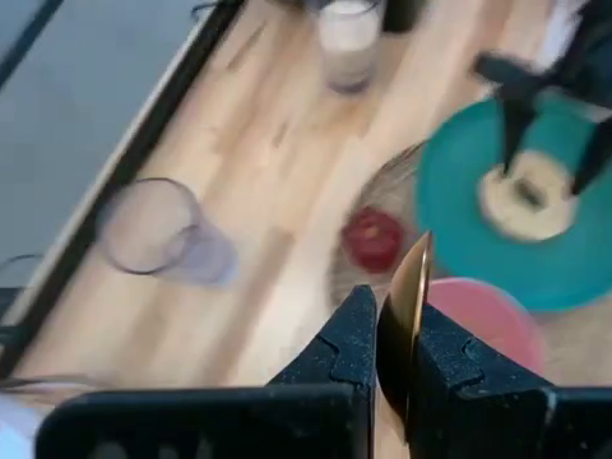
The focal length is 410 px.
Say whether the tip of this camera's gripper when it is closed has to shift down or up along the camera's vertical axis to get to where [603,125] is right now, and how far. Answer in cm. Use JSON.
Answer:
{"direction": "up", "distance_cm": 10.7}

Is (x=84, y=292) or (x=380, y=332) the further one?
(x=84, y=292)

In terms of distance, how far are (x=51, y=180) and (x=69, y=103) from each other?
31.7 cm

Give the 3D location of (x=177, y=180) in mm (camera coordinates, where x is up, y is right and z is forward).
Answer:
(62, -161, 544)

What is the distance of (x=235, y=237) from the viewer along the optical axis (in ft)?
1.675

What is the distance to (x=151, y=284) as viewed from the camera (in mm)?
507

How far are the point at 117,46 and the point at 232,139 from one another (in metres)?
1.473

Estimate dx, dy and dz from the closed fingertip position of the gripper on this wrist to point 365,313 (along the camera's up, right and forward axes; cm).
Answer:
(0.3, -0.8, -2.2)

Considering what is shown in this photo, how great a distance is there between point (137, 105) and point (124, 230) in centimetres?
141.4

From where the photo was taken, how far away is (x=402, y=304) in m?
0.086

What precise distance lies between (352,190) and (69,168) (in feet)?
4.650

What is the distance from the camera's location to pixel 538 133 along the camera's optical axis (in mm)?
467

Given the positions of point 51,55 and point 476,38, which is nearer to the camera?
point 476,38

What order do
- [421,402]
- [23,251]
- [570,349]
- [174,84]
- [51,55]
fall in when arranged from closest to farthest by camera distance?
[421,402] → [570,349] → [174,84] → [23,251] → [51,55]

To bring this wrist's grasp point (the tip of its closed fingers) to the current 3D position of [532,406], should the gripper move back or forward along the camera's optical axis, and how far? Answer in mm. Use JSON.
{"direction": "back", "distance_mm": 72}

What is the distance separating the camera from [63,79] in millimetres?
1703

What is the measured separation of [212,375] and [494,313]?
30.8 centimetres

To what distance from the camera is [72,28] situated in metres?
1.777

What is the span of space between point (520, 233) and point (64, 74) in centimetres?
184.5

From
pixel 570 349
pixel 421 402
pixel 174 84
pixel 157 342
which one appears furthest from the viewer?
pixel 174 84

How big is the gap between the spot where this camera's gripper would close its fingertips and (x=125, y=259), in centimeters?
31.6

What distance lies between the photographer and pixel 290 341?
465 millimetres

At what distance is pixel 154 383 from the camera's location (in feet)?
1.550

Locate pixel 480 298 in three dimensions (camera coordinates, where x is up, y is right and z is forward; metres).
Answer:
(-0.067, 0.169, 0.385)

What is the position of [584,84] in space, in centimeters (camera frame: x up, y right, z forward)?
(11.2, 21.6, 30.0)

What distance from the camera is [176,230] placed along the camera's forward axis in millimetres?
392

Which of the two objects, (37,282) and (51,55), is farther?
(51,55)
